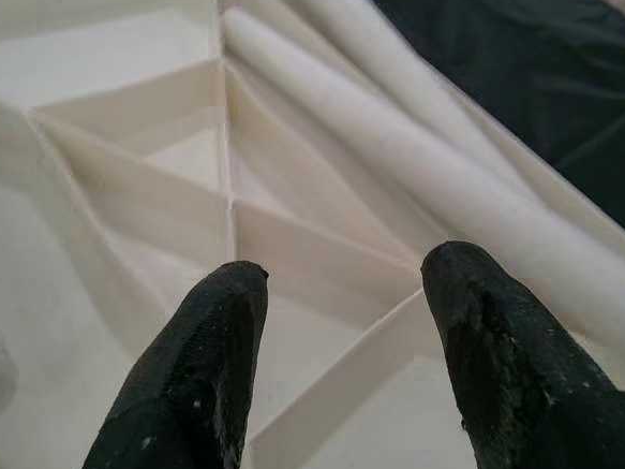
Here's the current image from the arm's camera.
Q: Please estimate how far the spot at column 263, row 105 lies from the spot at column 352, row 42. Report lengths in inches.
A: Looks like 3.0 inches.
Q: The spot at column 211, row 358 or the spot at column 549, row 17, farther from camera?
A: The spot at column 549, row 17, by depth.
Q: The spot at column 420, row 9 is how far from the camera in inches?
A: Estimated at 15.6 inches.
Q: What's the depth to the spot at column 8, row 295 in inches?
A: The depth is 6.4 inches.
